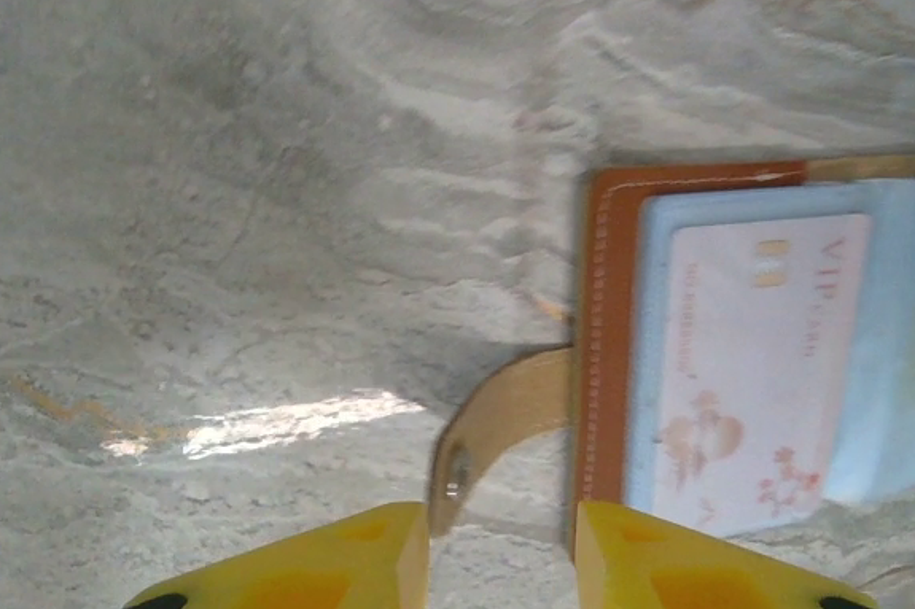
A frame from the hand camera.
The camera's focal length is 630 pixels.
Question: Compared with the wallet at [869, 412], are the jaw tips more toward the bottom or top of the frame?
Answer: The jaw tips are nearer the bottom of the frame than the wallet at [869, 412].

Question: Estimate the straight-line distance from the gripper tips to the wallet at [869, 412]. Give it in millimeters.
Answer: It measures 130 millimeters.

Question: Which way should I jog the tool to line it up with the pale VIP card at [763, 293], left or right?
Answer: Confirmed: right.

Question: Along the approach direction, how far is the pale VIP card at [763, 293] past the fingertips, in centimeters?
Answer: 6.8 centimeters in the pointing direction.

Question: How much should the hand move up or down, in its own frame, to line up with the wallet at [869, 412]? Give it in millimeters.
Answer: It's 30 millimeters down in the gripper's frame.

